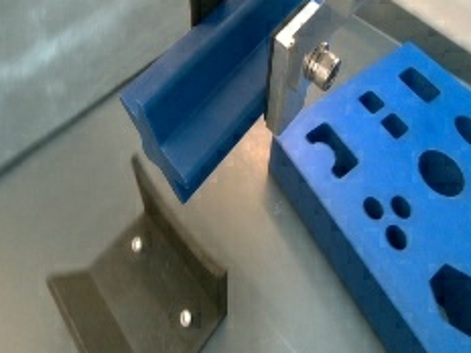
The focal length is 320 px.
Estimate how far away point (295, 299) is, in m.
0.30
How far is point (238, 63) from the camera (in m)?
0.13
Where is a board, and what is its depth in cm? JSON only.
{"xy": [411, 199], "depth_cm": 29.6}
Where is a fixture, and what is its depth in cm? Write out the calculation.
Location: (147, 291)
Opposite edges: (97, 260), (209, 338)
Apparent size = sqrt((209 - 97)^2 + (338 - 260)^2) = 136 px
True size ≈ 12.4 cm
Distance = focal length * true size / apparent size = 320 * 12.4 / 136 = 29.2 cm
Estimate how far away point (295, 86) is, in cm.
11.5
